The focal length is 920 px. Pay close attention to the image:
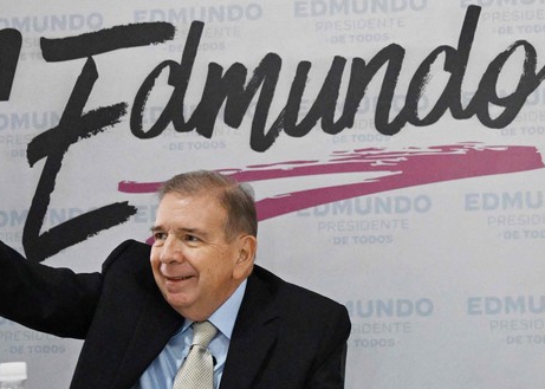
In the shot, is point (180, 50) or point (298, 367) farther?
point (180, 50)

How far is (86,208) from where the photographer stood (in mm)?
3247

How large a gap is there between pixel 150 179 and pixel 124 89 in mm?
321

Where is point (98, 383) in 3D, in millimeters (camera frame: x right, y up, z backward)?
(-419, -461, -2292)

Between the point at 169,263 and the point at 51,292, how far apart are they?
0.32 m

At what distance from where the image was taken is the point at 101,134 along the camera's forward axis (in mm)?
3262

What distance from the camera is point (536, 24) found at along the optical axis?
2.98m

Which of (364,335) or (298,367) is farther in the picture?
(364,335)

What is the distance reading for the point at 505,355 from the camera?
2.90 meters

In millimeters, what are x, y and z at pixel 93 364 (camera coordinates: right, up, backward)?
(-435, -420, -2321)

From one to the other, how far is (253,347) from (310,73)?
113 centimetres

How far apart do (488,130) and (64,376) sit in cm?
165

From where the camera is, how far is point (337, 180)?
10.1 ft

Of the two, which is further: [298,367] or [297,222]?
[297,222]

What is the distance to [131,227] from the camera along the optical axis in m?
3.21

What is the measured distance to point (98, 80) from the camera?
10.8ft

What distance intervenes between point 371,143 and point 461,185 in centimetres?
33

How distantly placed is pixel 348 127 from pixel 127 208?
2.62ft

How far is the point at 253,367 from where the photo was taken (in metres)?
2.32

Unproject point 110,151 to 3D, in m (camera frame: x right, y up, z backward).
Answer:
(-0.54, 0.14, -3.25)

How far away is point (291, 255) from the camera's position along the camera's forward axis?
309cm
